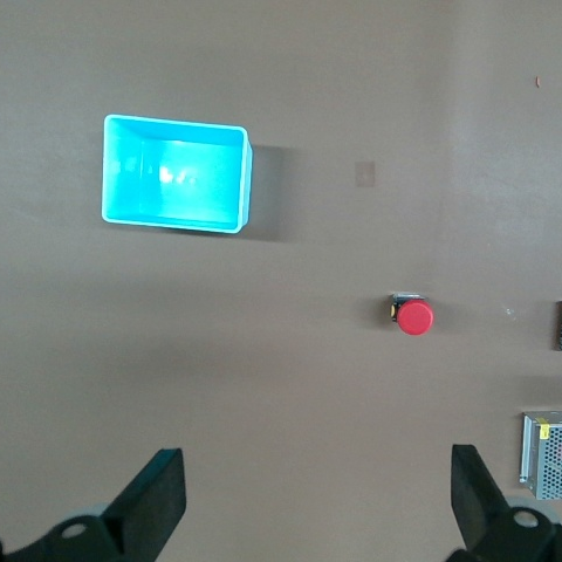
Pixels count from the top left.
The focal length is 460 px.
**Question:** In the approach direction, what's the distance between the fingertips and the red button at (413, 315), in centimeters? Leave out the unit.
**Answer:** 32.4

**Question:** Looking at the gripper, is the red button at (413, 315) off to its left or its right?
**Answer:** right

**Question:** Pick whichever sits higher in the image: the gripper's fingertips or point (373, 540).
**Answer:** the gripper's fingertips

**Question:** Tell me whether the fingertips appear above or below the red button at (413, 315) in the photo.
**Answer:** below

